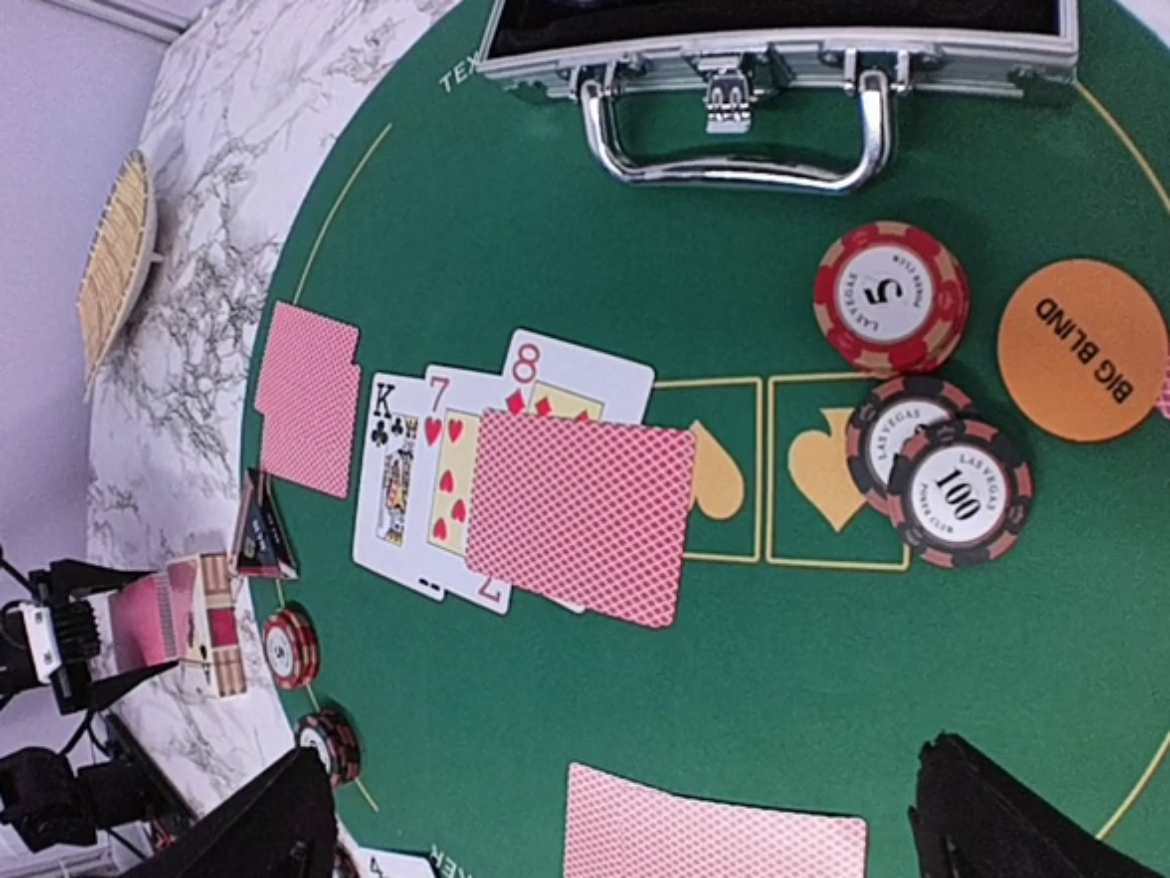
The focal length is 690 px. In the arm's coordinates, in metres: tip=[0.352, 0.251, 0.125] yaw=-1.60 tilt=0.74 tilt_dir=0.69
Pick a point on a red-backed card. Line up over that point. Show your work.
Red-backed card: pixel (582, 502)
Where the gripper would land: (825, 646)
Error right in the picture ≈ -0.083 m
Error up in the picture ≈ 0.044 m
Picture right, in the arm's axes = (cos(yaw), sin(yaw)) = (cos(-1.60), sin(-1.60)) = (-0.029, -1.000)
Picture up, in the arm's axes = (-sin(yaw), cos(yaw)) = (1.000, -0.029)
Move = error right × picture right + error up × picture up = -0.083 × (-0.029, -1.000) + 0.044 × (1.000, -0.029) = (0.046, 0.082) m
Target = tip + move = (0.352, 0.251) + (0.046, 0.082) = (0.398, 0.333) m
Length of the move = √(0.046² + 0.082²) = 0.094 m
Lined up before moving (within 0.02 m)? 0.094 ≥ 0.02, so no
